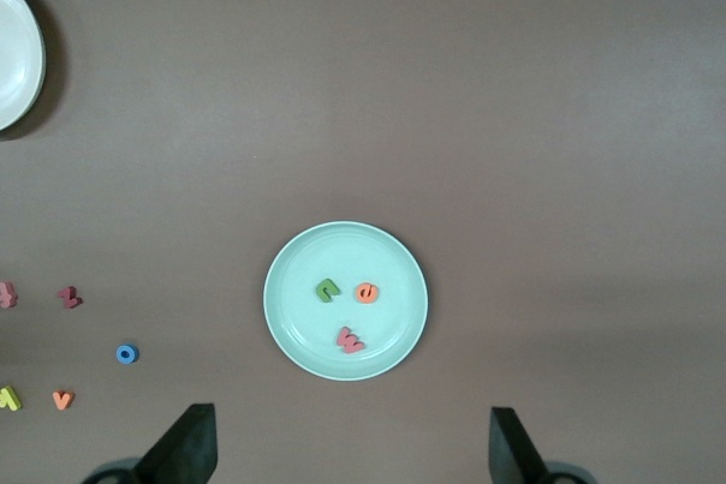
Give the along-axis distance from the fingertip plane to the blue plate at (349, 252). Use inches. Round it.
16
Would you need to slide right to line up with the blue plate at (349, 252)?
no
